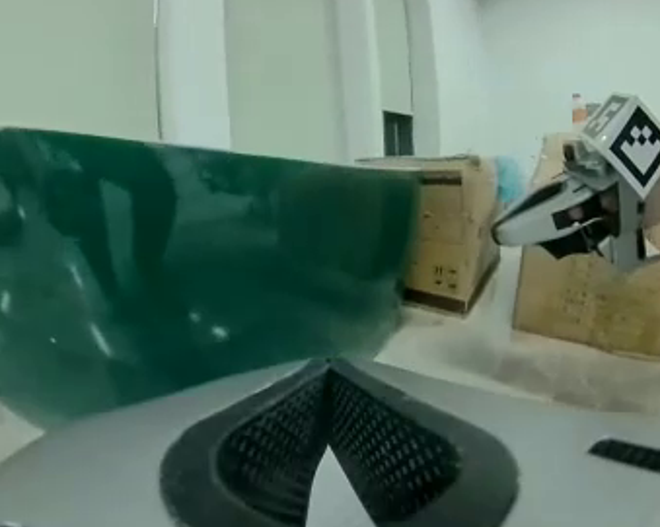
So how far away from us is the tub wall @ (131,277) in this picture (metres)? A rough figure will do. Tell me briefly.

In camera coordinates, the tub wall @ (131,277) has a depth of 0.24 metres.

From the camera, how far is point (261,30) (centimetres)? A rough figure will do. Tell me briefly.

From the viewpoint of this photo, point (261,30) is 104 centimetres away.

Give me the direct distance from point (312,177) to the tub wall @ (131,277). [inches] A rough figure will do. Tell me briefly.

The Euclidean distance from point (312,177) to the tub wall @ (131,277) measures 10 inches.

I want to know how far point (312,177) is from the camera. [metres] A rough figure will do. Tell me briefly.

From where the picture was taken, point (312,177) is about 0.40 metres away.

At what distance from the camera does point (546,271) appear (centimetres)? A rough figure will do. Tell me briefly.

From where the picture was taken, point (546,271) is about 76 centimetres away.

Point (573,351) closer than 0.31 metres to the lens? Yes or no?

No.

